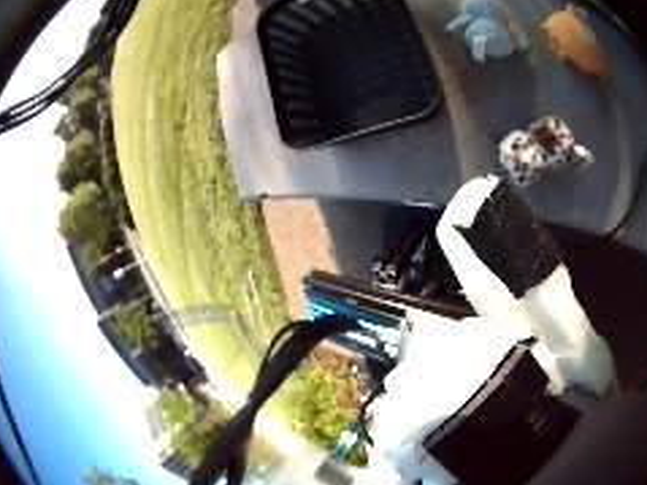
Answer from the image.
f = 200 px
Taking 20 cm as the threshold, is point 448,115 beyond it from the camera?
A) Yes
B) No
A)
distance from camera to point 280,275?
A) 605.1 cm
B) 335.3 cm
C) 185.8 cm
C)
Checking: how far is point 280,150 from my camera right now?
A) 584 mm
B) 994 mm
A)
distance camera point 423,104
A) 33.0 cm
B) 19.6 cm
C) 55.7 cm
A)
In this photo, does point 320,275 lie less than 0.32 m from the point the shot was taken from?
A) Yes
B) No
B)
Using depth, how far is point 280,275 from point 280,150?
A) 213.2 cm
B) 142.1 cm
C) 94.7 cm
B)
